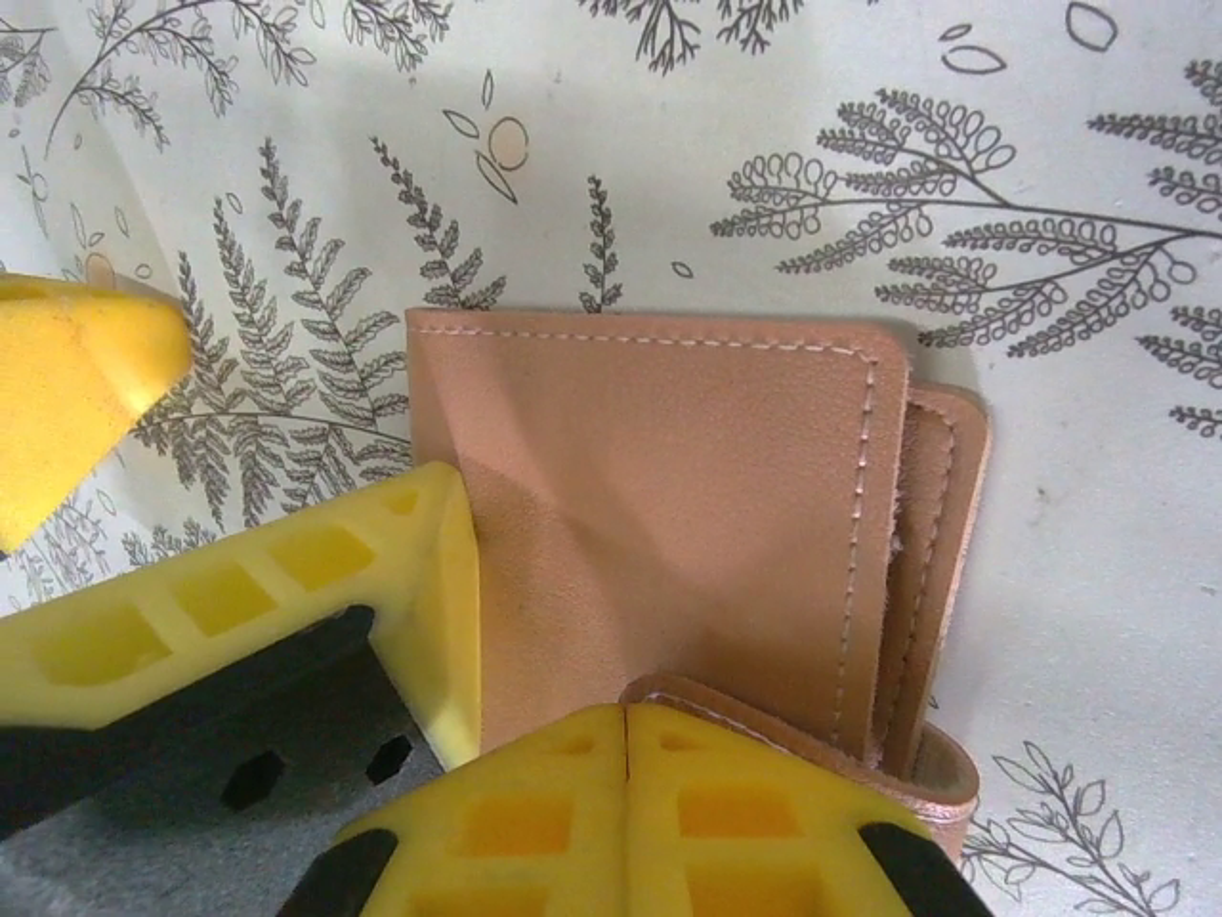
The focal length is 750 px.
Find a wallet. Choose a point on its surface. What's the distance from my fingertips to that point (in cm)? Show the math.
Where the fingertips would meet: pixel (626, 742), depth ≈ 9.3 cm
Wallet: pixel (722, 507), depth ≈ 9.4 cm
Forward = object depth − fingertip depth = 9.4 − 9.3 = 0.1 cm
Right of the fingertips ≈ 1.2 cm
Down from the fingertips ≈ -2.9 cm
Distance = √(forward² + right² + down²) = √(0.1² + 1.2² + (-2.9)²) = 3.1 cm
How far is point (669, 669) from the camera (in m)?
0.103
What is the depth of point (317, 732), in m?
0.073
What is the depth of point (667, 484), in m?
0.097
